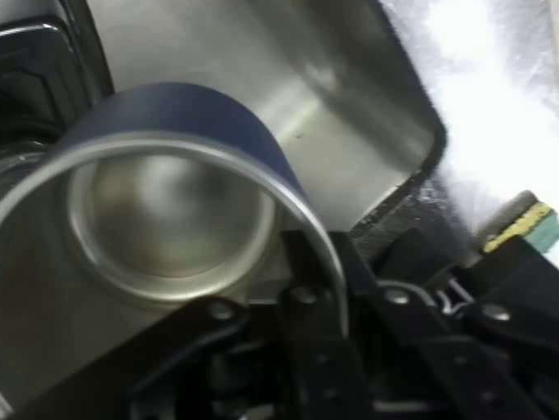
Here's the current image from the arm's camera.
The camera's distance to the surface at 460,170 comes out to 0.437m.
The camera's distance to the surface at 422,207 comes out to 0.455m.
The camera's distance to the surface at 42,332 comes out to 0.173m.
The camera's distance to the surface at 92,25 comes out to 0.352m.
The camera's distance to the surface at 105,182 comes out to 0.211m.
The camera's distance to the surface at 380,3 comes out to 0.273m.
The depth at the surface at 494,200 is 0.502m.
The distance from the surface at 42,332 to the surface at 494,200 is 0.410m.
